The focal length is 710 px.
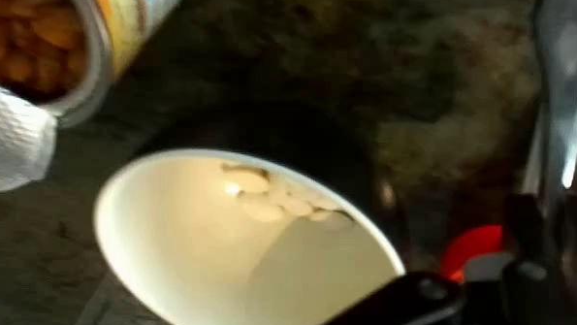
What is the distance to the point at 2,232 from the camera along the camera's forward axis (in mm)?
414

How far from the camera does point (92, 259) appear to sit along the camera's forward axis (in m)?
0.408

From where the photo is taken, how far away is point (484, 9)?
23.5 centimetres

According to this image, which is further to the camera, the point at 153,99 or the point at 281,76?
the point at 153,99

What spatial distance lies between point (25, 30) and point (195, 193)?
92 millimetres

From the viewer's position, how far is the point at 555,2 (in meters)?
0.143

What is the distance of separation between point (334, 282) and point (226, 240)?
0.050 meters

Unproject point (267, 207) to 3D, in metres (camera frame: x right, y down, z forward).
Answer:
(-0.008, 0.019, 0.309)

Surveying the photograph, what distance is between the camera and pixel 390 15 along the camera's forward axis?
0.815ft

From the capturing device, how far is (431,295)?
11.5 cm

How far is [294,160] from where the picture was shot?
0.224 meters

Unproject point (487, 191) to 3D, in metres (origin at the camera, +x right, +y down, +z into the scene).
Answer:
(0.083, 0.012, 0.289)

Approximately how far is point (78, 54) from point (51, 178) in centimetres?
14.8

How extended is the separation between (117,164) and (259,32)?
0.369 feet

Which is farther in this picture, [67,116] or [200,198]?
[200,198]

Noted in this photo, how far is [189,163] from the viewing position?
0.937ft

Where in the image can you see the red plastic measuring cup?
(471,249)

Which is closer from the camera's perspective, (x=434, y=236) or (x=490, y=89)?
(x=490, y=89)
